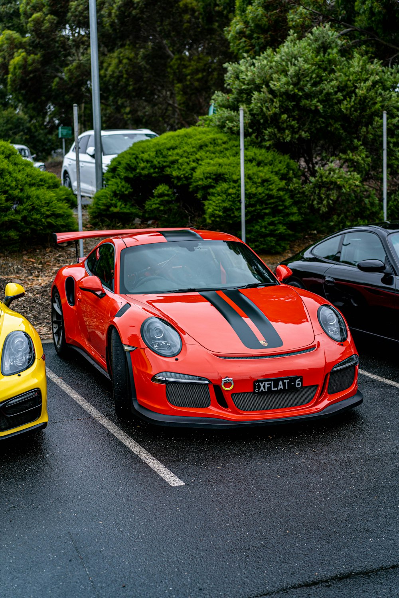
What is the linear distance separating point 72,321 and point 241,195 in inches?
189

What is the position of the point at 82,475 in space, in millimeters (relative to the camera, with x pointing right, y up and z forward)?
(-751, -1136, 4137)

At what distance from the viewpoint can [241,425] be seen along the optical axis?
14.4 feet

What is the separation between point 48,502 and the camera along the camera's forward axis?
149 inches

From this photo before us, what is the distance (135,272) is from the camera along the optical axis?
566cm

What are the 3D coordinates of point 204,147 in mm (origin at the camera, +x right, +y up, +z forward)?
(94, 2840, 12055)

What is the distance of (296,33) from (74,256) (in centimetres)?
725

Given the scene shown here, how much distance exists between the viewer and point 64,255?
11.0 metres

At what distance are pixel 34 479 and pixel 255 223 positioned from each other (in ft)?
25.4

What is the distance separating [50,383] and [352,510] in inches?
138

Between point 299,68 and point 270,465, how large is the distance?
951 centimetres

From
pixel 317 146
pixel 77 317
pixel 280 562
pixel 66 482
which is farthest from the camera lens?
pixel 317 146

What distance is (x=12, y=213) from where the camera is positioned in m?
10.3

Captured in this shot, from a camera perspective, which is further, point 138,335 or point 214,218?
point 214,218

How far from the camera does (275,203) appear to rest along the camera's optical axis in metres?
11.2

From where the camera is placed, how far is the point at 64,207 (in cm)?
1093

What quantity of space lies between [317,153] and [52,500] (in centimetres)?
1059

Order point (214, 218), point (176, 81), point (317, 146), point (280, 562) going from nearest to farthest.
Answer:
point (280, 562) < point (214, 218) < point (317, 146) < point (176, 81)

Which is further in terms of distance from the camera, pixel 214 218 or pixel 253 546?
pixel 214 218

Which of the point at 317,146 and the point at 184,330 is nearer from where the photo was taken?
the point at 184,330

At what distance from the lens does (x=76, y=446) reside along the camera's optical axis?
463 centimetres

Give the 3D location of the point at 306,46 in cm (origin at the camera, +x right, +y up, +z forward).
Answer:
(207, 489, 1245)

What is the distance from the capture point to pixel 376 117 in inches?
473
